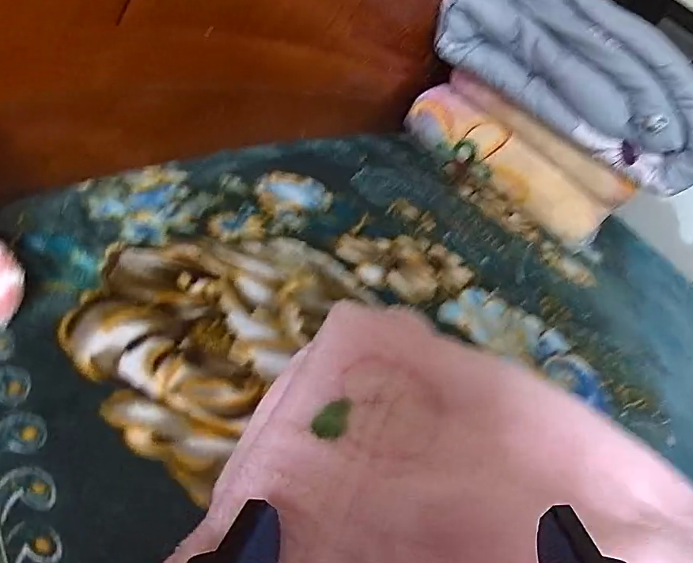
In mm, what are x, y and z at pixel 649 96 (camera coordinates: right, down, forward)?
(415, -292, 568)

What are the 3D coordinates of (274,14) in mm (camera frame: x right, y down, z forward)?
(-70, -248, 397)

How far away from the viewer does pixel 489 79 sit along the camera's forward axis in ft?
2.272

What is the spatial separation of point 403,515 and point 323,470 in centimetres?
2.6

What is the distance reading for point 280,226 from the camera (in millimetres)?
391

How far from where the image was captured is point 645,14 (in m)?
2.787

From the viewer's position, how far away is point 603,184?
688mm

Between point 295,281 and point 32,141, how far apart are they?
214 mm

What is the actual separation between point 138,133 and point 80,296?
174mm

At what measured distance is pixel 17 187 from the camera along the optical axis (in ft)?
0.906

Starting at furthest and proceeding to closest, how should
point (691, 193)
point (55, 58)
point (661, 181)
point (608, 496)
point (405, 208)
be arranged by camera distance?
point (691, 193) > point (661, 181) > point (405, 208) > point (55, 58) > point (608, 496)

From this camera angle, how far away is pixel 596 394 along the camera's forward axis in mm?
404

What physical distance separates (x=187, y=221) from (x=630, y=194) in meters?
0.667

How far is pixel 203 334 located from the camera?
0.255 meters

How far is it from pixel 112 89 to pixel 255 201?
15.8 centimetres

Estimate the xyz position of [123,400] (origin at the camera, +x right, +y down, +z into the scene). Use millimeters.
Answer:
(-101, 49, 198)

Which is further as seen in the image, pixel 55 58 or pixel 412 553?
pixel 55 58

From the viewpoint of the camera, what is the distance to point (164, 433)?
0.194 m

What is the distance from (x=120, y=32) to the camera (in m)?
0.279

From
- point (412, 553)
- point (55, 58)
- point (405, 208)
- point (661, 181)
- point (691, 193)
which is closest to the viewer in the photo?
point (412, 553)

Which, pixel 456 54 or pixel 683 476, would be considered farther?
pixel 456 54

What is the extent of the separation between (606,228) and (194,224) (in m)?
1.112

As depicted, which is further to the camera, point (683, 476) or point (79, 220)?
point (683, 476)
